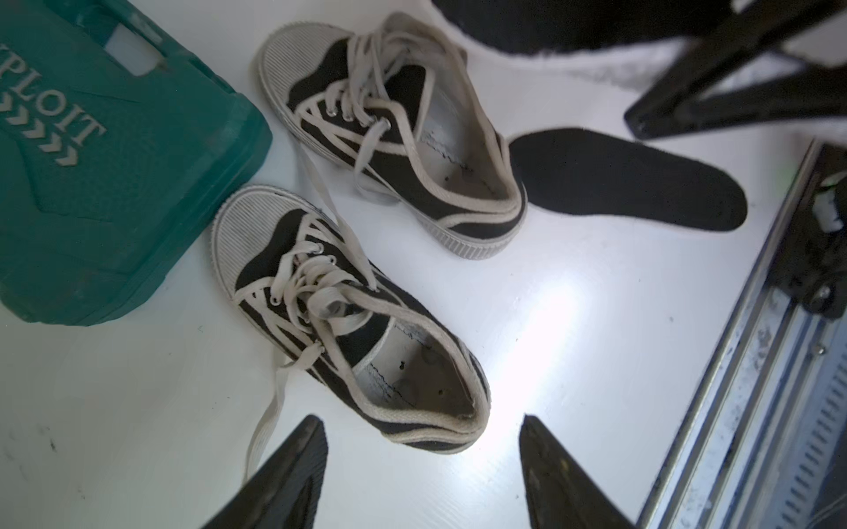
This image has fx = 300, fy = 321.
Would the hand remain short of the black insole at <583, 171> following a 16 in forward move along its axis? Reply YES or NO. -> NO
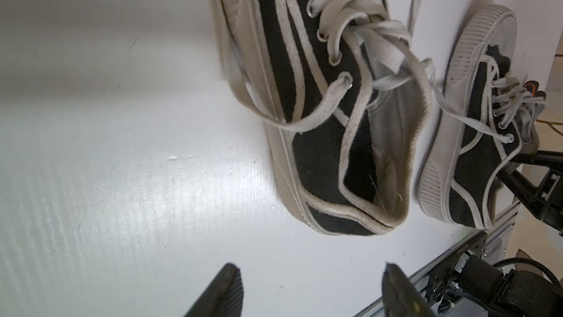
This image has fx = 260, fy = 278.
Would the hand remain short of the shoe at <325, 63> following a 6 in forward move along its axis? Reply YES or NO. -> NO
